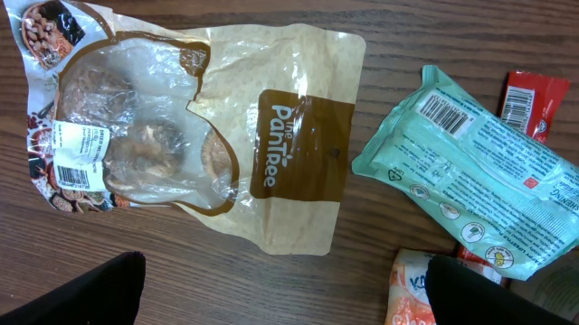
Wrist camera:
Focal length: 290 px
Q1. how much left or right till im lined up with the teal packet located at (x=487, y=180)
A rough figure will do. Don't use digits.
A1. right one hundred fourteen millimetres

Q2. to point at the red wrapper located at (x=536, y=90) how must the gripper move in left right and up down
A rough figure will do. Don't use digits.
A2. right one hundred fifty-two millimetres; up thirty-seven millimetres

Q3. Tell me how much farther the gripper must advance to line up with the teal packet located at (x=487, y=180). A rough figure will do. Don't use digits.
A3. seventy-six millimetres

